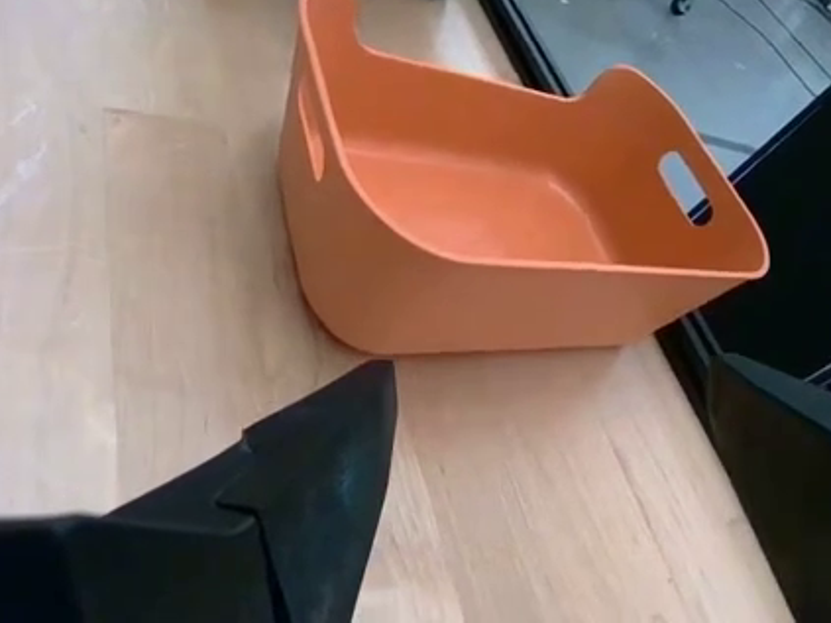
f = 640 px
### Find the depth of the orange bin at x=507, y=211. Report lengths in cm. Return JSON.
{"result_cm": 33.8}

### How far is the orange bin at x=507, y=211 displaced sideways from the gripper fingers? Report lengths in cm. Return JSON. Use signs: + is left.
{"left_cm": 0.2}

